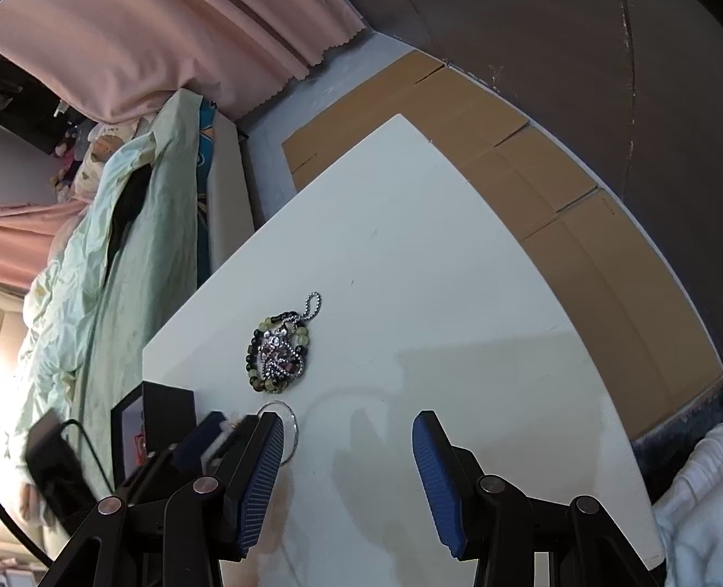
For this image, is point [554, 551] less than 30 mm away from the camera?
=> Nope.
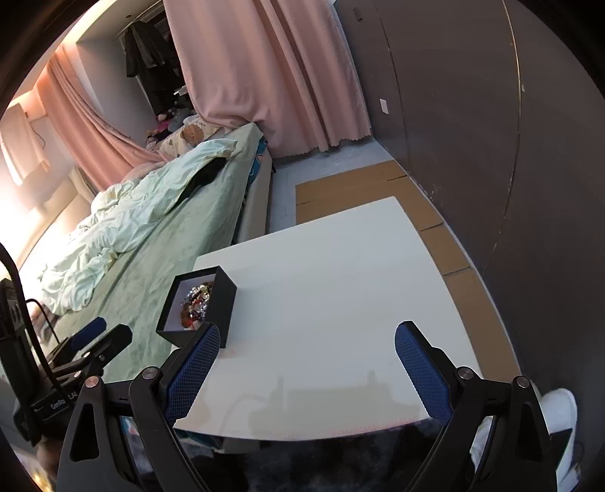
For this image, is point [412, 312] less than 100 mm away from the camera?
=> Nope.
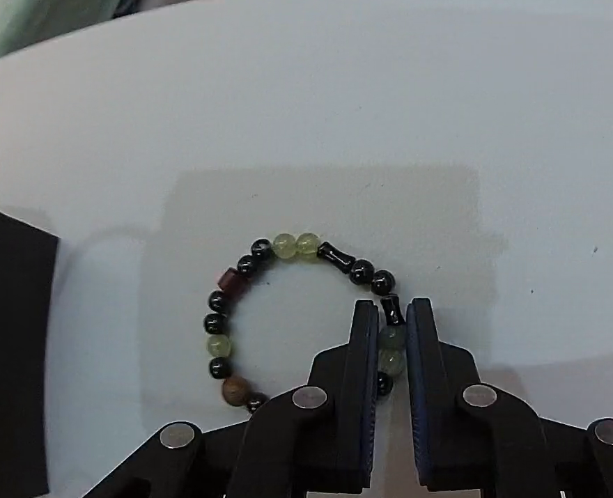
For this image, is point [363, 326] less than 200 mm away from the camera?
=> Yep.
